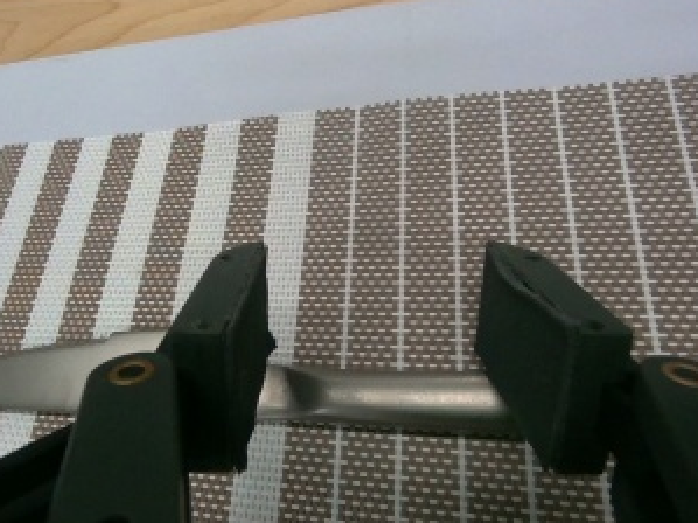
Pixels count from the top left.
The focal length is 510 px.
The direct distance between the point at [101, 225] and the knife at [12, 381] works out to 4.8 cm.
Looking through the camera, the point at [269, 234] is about 13.3 cm away.
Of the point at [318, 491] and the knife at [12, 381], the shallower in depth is the point at [318, 491].
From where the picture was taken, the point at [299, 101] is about 14.8 cm away.
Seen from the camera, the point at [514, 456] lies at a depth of 10.1 cm.
